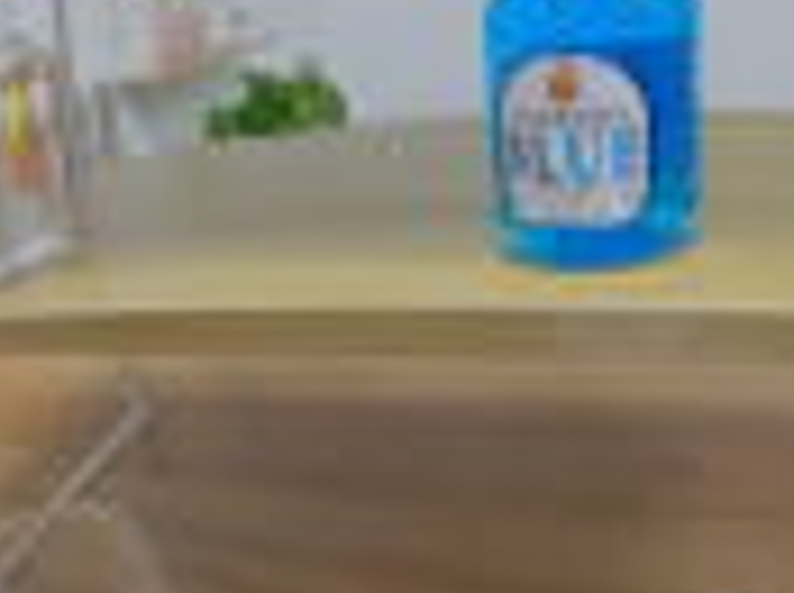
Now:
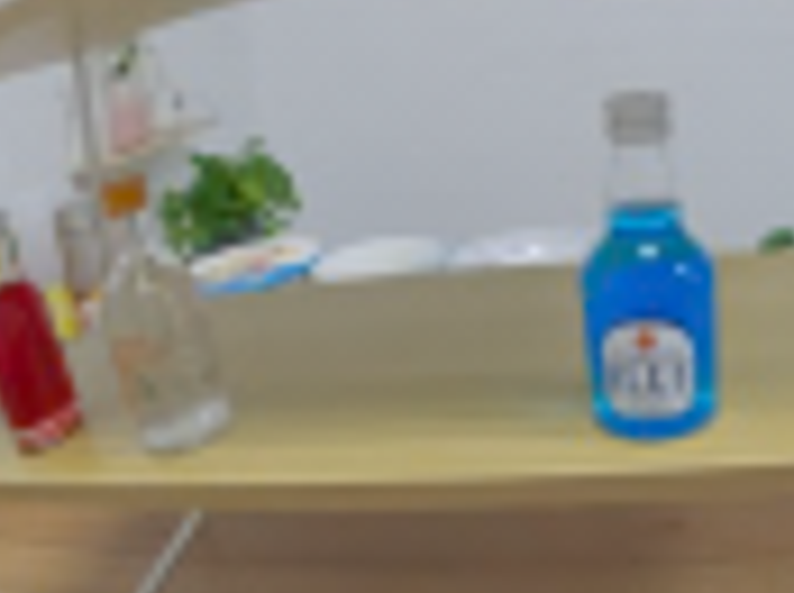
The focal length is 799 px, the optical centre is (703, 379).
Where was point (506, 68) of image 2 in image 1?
hidden
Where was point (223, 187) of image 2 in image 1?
[270, 105]
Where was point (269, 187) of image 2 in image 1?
[319, 108]
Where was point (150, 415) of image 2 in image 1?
out of view
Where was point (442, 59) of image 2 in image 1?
out of view
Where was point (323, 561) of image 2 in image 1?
[258, 474]
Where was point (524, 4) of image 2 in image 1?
out of view
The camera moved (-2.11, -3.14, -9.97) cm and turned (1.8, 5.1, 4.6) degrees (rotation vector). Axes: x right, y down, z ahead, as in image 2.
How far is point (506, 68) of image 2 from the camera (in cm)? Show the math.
Match in image 1: hidden, so can't triangulate
Depth by eye ≈ 186.0 cm
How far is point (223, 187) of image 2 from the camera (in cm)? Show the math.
Match in image 1: (270, 105)
Lens distortion: too large to triangulate
Depth by eye ≈ 126.0 cm
